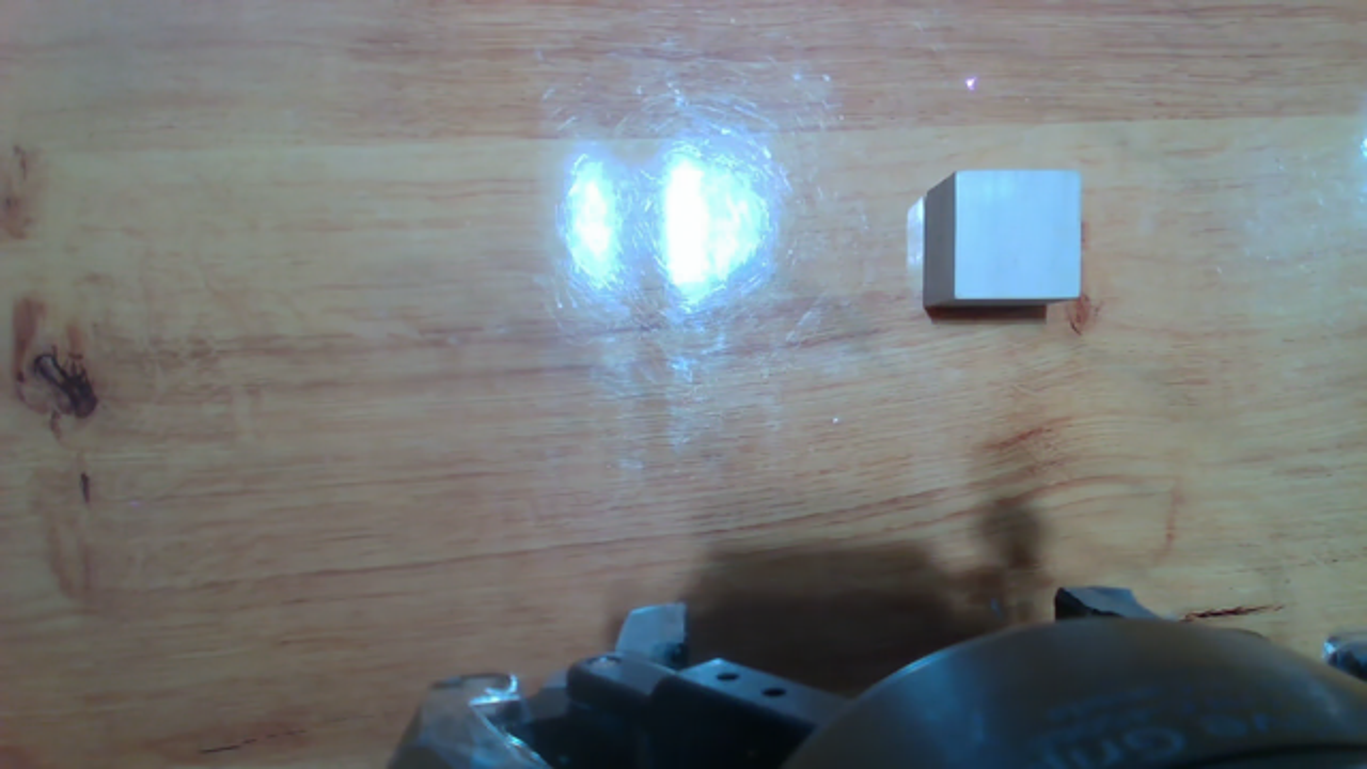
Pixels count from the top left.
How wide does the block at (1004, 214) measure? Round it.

A gripper closing on the block at (1004, 214) needs an opening of about 6 cm.

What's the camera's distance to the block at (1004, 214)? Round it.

The block at (1004, 214) lies at roughly 38 cm from the camera.

